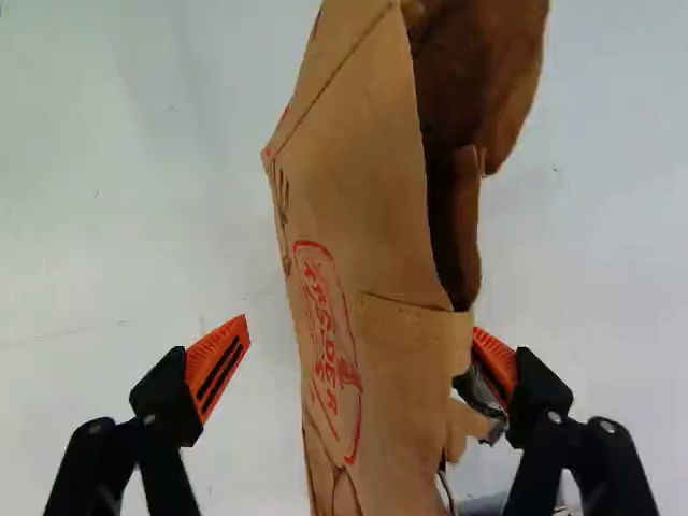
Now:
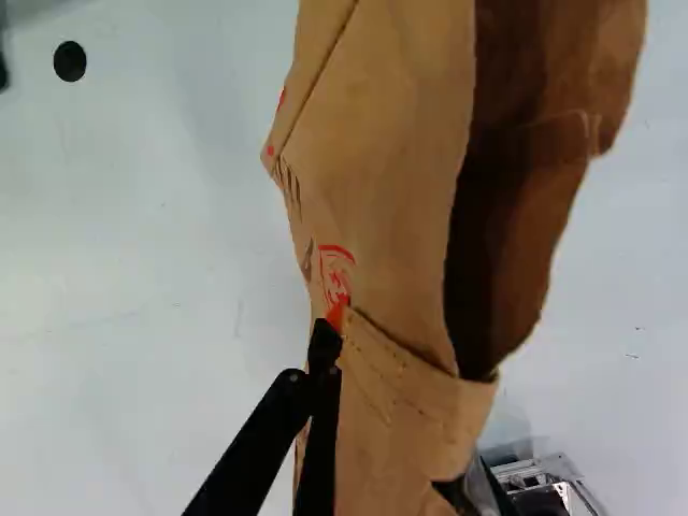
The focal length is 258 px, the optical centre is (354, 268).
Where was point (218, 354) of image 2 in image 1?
hidden
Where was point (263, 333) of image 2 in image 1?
hidden
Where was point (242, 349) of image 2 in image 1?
hidden
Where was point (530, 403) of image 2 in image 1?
hidden
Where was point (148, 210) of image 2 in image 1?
[78, 201]
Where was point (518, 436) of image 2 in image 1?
hidden
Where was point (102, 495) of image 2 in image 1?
out of view
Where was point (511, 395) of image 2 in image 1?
hidden
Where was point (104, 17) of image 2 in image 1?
out of view
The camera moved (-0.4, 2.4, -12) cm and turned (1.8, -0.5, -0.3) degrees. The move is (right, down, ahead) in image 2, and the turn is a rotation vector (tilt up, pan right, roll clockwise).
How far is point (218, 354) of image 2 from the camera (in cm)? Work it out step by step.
Match in image 1: hidden, so can't triangulate
Depth ~ 54.8 cm
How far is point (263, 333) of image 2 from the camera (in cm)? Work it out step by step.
Match in image 1: hidden, so can't triangulate
Depth ~ 53.7 cm
